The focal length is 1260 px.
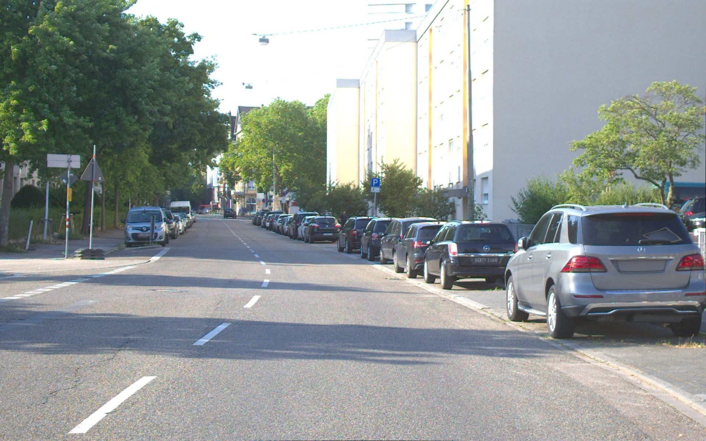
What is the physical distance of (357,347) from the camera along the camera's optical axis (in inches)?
591

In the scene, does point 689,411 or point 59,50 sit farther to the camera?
point 59,50

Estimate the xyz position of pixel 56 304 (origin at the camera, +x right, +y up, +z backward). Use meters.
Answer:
(-4.75, -1.42, -20.32)

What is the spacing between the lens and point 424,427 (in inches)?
361

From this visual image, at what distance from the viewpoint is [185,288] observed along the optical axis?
25.2m

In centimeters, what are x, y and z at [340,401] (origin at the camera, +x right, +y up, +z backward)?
(-9, -154, -1054)

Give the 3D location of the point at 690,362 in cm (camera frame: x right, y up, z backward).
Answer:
(378, -162, -1400)

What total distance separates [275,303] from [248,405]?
38.7 ft

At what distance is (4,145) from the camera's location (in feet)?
138

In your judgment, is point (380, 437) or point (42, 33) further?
point (42, 33)

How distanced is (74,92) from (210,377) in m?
32.8

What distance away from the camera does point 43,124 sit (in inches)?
1632

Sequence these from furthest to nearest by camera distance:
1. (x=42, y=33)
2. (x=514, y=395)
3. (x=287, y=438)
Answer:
(x=42, y=33)
(x=514, y=395)
(x=287, y=438)

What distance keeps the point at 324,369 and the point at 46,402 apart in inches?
135

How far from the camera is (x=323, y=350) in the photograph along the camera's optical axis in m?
14.6

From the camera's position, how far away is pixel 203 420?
928 centimetres

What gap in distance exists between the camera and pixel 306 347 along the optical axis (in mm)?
15032

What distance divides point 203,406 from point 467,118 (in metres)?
68.2

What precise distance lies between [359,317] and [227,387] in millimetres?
8579

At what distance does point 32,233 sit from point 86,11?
1260 cm

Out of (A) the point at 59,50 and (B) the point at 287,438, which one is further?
(A) the point at 59,50

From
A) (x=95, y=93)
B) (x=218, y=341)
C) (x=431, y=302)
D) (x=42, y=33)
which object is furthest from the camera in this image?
(x=95, y=93)

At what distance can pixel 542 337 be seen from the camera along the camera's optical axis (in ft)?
55.8
